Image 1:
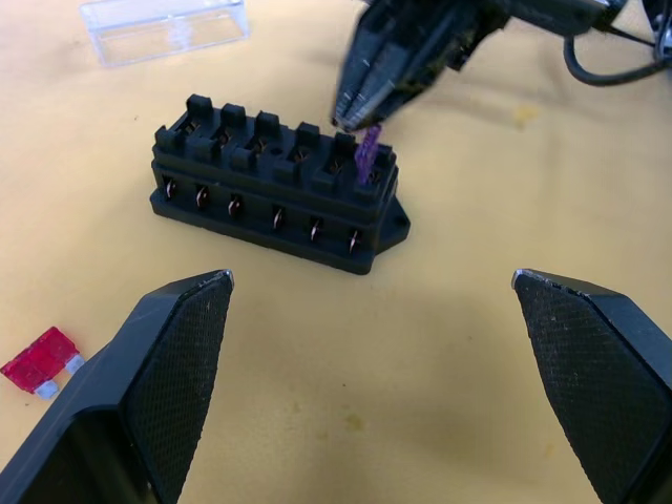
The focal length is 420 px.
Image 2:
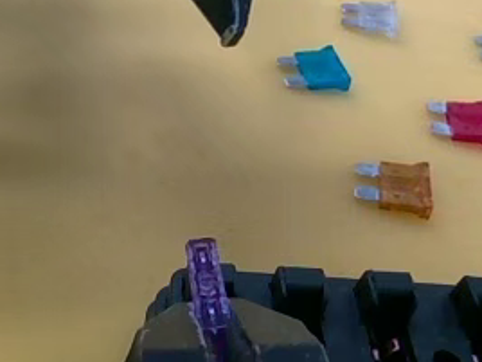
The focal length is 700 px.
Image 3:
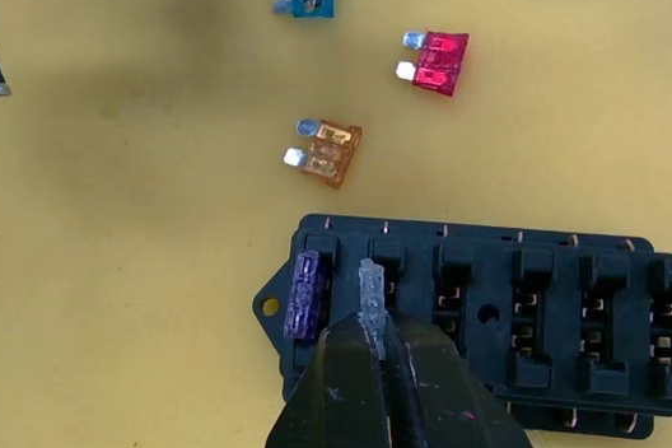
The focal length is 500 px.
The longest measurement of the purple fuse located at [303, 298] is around 2.2cm.
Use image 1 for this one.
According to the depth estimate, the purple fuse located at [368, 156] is 15.1cm from the camera.
